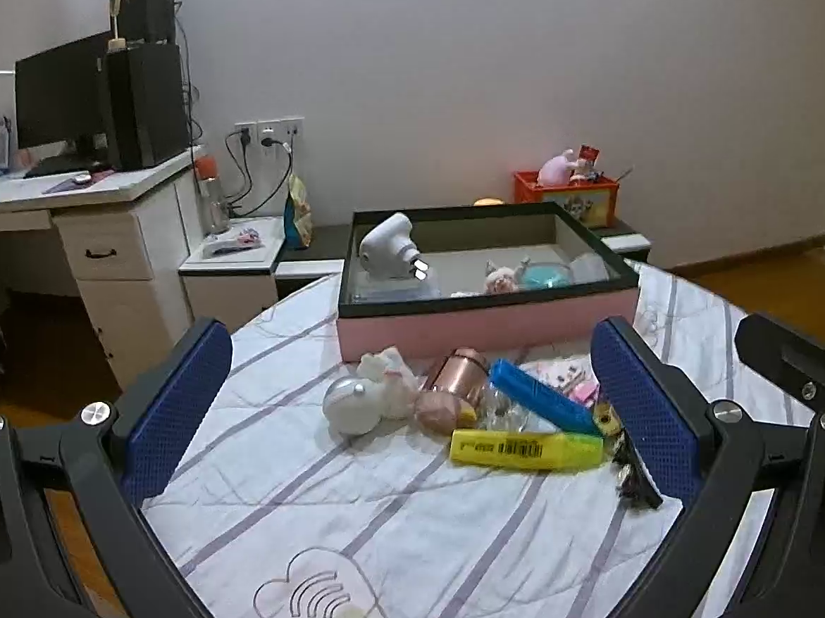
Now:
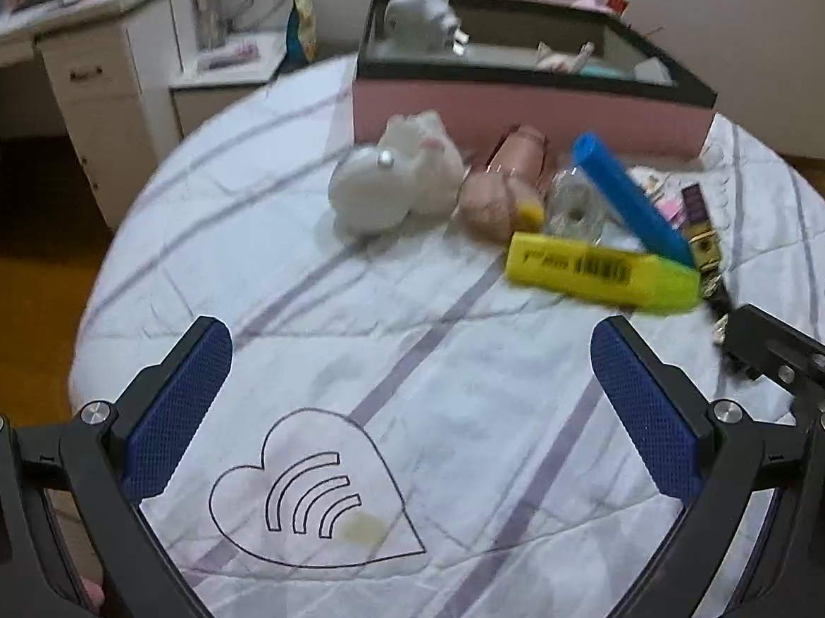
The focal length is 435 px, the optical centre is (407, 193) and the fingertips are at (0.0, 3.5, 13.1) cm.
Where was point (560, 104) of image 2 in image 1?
[499, 317]
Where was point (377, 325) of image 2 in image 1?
[360, 497]
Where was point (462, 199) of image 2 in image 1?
[419, 407]
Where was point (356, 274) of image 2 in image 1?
[344, 464]
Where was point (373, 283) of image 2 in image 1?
[356, 470]
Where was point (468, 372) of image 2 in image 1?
[420, 523]
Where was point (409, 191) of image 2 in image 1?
[378, 407]
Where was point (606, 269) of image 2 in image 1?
[523, 448]
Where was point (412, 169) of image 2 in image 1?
[379, 392]
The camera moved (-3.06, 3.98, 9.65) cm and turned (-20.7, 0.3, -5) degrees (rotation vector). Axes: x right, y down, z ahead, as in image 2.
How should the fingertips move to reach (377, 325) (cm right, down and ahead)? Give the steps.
Same point in image 1: (360, 497)
Lens distortion: too large to triangulate
Estimated depth ≈ 17.4 cm
Right of the camera ≈ -1.2 cm
Down from the camera ≈ 5.5 cm
From the fingertips = (right, down, depth) - fingertips = (-1.2, 5.5, 17.4) - (0.0, 3.5, 13.1) = (-1.2, 2.0, 4.3) cm
Would closing now pinch that exact spot? no
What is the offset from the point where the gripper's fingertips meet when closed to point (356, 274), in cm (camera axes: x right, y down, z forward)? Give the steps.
Same point in image 1: (344, 464)
Lens distortion: too large to triangulate
Estimated depth ≈ 19.6 cm
Right of the camera = (x - centre x) · depth / focal length = (356 - 407) · 19.6 / 435 = -2.3 cm
Down from the camera = (y - centre y) · depth / focal length = (274 - 193) · 19.6 / 435 = 3.6 cm
From the fingertips = (right, down, depth) - fingertips = (-2.3, 3.6, 19.6) - (0.0, 3.5, 13.1) = (-2.3, 0.1, 6.5) cm
Would closing now pinch that exact spot? no
